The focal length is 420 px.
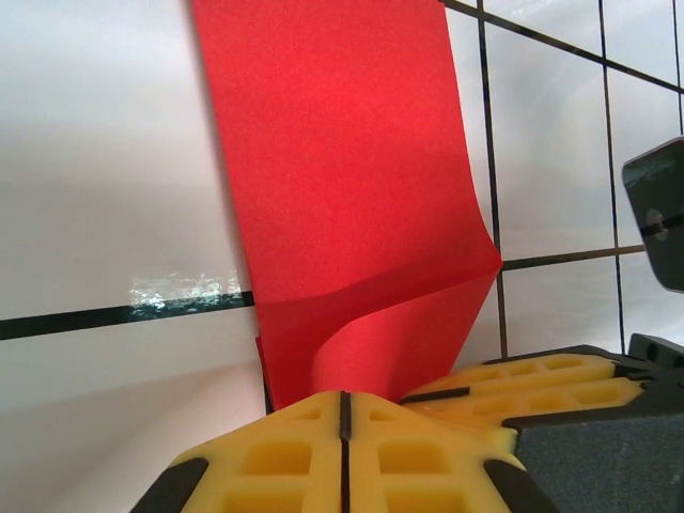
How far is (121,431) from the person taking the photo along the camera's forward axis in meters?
0.094

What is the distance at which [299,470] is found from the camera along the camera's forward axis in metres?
0.072

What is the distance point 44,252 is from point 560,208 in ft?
0.641

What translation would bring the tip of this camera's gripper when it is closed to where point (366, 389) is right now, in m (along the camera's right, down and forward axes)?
(0.006, 0.005, 0.032)

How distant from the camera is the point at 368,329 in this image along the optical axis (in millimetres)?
129

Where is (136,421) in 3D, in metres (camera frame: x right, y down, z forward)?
(-0.046, 0.037, 0.096)

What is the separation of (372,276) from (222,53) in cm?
7.5

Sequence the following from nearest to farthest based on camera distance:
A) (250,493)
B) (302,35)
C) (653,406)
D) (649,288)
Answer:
(250,493) < (653,406) < (302,35) < (649,288)

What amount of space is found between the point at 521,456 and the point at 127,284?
95mm

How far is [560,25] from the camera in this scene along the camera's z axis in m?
0.198

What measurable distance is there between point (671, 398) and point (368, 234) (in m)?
0.084

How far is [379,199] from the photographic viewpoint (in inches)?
5.34

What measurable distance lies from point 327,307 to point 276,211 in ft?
0.103

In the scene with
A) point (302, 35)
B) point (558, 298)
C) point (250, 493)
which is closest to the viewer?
point (250, 493)

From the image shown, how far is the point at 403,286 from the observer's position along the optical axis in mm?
139

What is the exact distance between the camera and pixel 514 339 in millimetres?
172

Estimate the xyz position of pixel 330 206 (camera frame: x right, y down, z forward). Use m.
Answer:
(-0.003, -0.015, 0.125)

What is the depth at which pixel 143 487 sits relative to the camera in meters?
0.096

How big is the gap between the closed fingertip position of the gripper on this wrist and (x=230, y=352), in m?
0.034

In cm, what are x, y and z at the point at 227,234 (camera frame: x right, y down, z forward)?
(-2.9, -0.6, 10.8)

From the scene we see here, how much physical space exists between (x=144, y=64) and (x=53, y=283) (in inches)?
2.12

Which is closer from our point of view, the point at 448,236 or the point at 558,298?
the point at 448,236

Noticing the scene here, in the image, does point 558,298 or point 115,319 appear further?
point 558,298

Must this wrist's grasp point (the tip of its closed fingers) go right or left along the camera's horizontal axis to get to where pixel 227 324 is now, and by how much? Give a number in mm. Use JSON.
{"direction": "left", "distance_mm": 30}

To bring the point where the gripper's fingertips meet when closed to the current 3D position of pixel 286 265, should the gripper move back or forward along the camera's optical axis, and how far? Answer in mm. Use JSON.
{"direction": "forward", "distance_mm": 23}

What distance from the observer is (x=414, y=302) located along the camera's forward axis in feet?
0.456
